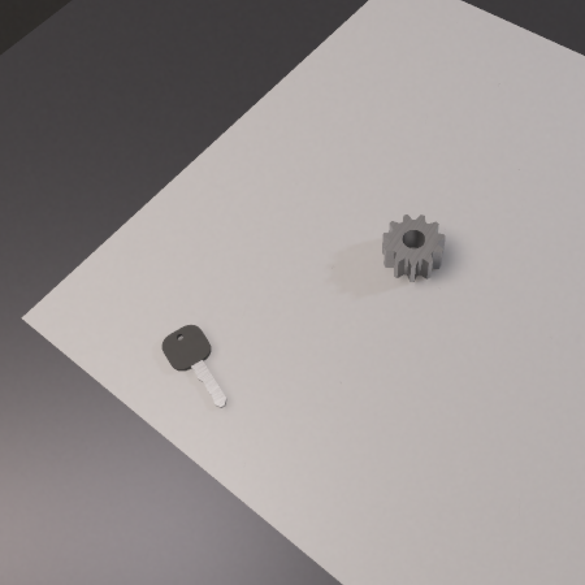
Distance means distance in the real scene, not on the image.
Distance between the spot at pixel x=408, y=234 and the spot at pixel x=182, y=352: 6.0 inches
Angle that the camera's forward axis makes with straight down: 31°
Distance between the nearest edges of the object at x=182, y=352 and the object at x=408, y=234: 4.6 inches
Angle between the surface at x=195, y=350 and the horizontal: 0°
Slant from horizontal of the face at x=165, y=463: 0°
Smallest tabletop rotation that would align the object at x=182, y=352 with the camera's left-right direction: 58°
